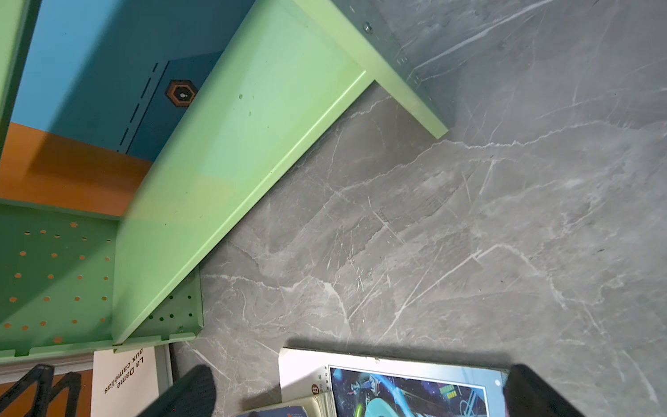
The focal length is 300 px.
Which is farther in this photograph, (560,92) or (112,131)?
(112,131)

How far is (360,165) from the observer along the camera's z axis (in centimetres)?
35.0

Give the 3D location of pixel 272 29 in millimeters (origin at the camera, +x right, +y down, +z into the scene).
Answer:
(-55, -155, 284)

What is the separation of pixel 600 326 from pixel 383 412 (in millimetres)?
184

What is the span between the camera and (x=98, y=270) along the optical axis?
484mm

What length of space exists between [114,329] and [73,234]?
155mm

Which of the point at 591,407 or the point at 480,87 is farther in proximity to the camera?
the point at 480,87

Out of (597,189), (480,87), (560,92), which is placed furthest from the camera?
(480,87)

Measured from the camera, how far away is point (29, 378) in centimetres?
32.0

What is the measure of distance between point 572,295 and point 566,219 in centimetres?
5.0

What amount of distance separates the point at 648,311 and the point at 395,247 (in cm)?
18.4

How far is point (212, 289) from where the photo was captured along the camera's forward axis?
0.537 meters

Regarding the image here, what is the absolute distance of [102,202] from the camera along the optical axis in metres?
0.565

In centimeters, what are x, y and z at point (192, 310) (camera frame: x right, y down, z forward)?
(-24.0, 16.5, 53.9)

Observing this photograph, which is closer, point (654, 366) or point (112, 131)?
point (654, 366)

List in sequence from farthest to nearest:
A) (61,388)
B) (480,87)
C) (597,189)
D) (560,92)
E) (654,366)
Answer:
1. (61,388)
2. (480,87)
3. (560,92)
4. (597,189)
5. (654,366)

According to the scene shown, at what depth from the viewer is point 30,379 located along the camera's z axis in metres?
0.321

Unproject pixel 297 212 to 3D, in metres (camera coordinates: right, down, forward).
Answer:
(-0.047, 0.006, 0.414)

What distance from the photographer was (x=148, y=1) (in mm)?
399

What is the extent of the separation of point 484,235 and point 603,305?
3.39 inches

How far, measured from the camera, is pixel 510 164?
0.235 meters

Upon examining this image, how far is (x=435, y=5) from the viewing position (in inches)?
12.38

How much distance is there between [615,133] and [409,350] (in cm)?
22.4
